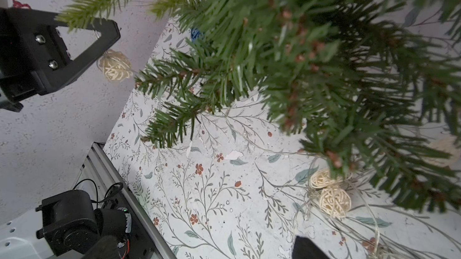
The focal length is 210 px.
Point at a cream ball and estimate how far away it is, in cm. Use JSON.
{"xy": [115, 68], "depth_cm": 20.8}
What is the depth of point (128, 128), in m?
0.56
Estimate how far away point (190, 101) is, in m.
0.14
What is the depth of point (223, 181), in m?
0.34
